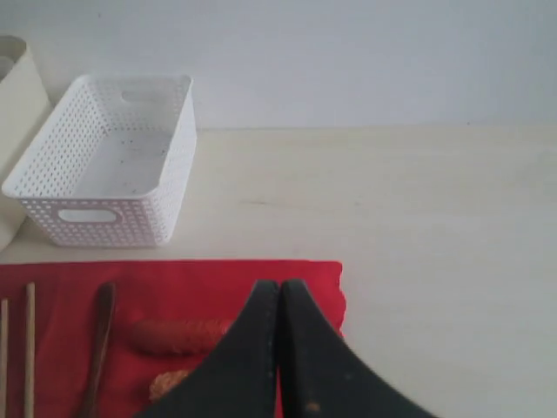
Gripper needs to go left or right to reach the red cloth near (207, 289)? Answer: left
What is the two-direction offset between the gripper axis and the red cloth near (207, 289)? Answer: left 2.5 in; down 6.0 in
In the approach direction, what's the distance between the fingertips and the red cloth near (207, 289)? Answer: around 9.7 in
